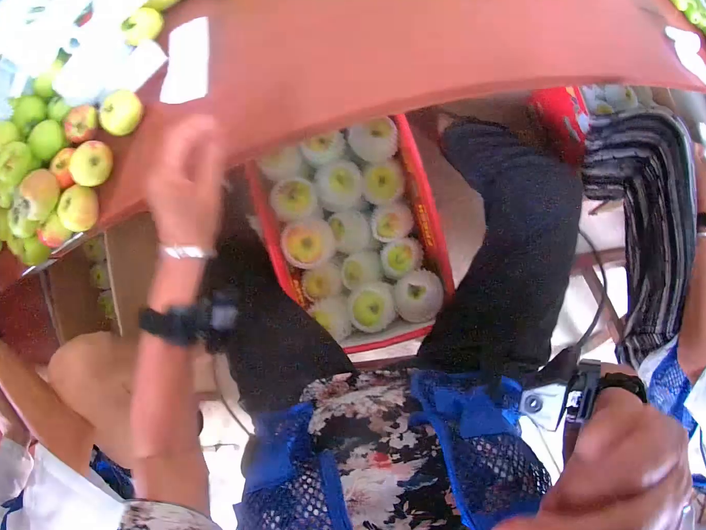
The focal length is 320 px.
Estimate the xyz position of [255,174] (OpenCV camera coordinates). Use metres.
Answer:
(-0.156, -0.149, 0.488)

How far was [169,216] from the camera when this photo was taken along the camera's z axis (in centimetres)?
22.5

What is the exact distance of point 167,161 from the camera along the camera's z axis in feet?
0.713

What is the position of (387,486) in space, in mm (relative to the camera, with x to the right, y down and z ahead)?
(31, 162, 192)

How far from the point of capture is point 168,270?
227 mm

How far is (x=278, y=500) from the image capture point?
201mm

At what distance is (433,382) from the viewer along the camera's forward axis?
0.327 metres

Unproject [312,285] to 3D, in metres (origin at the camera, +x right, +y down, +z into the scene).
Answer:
(-0.072, 0.036, 0.566)

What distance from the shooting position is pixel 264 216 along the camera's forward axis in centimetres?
49.4

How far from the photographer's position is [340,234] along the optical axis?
551mm

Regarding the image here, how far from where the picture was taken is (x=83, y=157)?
0.269 m

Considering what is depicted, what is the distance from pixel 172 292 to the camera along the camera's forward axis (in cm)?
22.9
